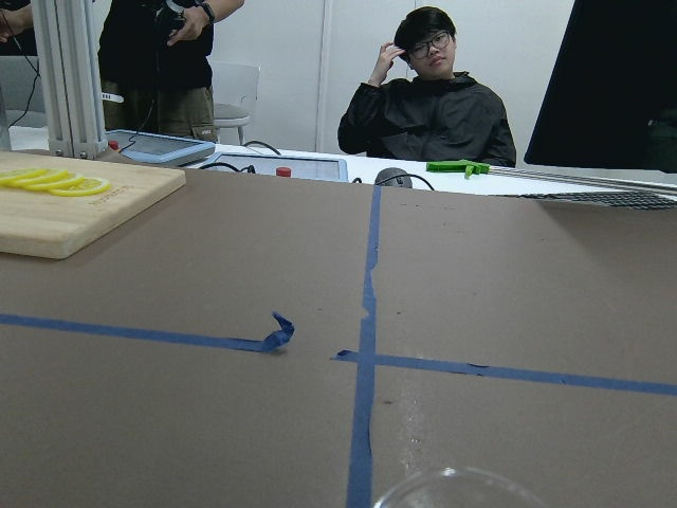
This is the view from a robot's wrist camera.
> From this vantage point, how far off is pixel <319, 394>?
About 257 millimeters
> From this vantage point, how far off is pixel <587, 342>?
About 326 millimeters
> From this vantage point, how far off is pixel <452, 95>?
About 1695 millimeters
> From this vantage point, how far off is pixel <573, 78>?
About 639 millimeters
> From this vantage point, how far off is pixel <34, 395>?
About 240 millimeters
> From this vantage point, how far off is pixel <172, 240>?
About 430 millimeters
